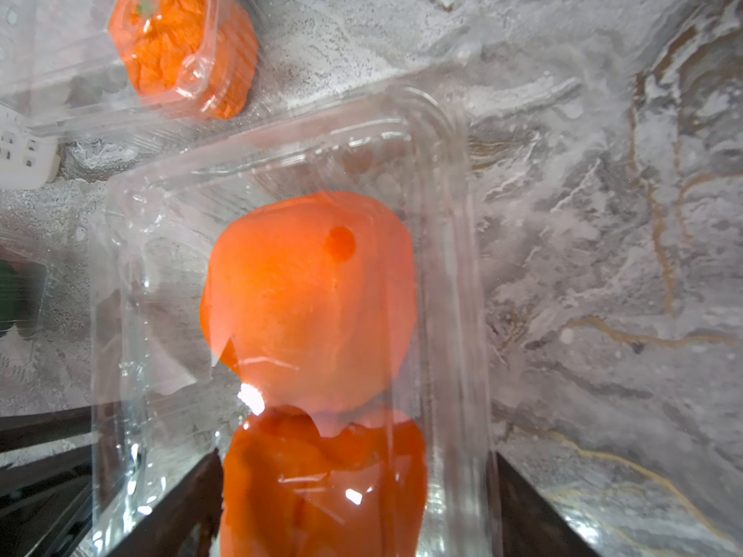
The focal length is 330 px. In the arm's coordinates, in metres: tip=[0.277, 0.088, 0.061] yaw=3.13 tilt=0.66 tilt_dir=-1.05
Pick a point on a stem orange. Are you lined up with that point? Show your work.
Stem orange: at (309, 302)
Spot straight below the gripper: (348, 472)
Gap right in the image ≈ -0.011 m
Gap up in the image ≈ 0.046 m
Image right, in the arm's axes = (cos(yaw), sin(yaw)) = (cos(3.13), sin(3.13)) = (-1.000, 0.012)
Image up, in the arm's axes = (-sin(yaw), cos(yaw)) = (-0.012, -1.000)
Move = gap right · image right + gap up · image up = -0.011 · (-1.000, 0.012) + 0.046 · (-0.012, -1.000) = (0.010, -0.046) m
Target = tip + move = (0.277, 0.088) + (0.010, -0.046) = (0.287, 0.042) m
Length of the move = √(0.010² + (-0.046)²) = 0.047 m
Lined up (within 0.02 m)? 0.047 ≥ 0.02, so no
